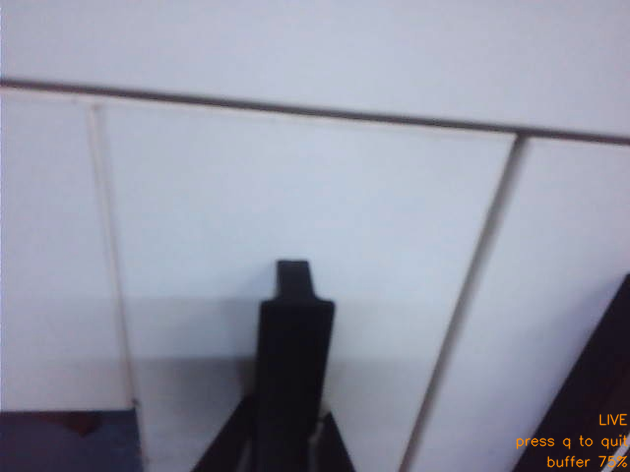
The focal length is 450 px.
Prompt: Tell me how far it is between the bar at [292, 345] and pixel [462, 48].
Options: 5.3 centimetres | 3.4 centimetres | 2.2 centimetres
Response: 5.3 centimetres

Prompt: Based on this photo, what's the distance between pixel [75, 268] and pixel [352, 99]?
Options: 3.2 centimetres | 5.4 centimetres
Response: 5.4 centimetres

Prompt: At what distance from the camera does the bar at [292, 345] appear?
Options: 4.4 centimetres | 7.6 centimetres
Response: 7.6 centimetres

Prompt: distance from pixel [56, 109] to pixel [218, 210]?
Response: 2.6 centimetres

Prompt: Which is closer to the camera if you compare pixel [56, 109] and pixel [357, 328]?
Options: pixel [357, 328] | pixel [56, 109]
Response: pixel [56, 109]

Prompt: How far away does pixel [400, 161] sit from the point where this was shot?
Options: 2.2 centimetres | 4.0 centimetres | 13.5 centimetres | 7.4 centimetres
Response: 7.4 centimetres

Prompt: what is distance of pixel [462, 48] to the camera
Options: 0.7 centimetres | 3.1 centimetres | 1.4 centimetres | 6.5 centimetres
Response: 6.5 centimetres

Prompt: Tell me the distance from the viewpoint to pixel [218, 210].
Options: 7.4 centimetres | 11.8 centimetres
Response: 7.4 centimetres

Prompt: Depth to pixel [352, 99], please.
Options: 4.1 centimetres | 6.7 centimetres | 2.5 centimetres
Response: 6.7 centimetres

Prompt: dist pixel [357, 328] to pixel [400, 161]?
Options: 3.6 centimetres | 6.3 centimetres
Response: 3.6 centimetres

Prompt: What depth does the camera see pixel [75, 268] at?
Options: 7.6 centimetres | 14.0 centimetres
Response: 7.6 centimetres

